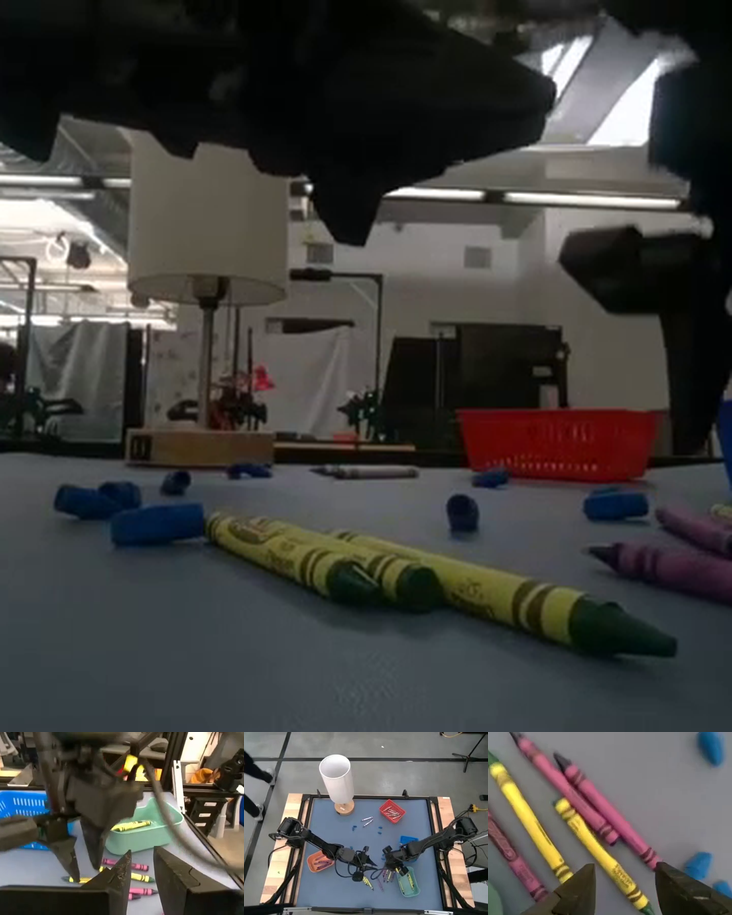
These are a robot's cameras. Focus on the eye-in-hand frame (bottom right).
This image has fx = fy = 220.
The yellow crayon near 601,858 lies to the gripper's left.
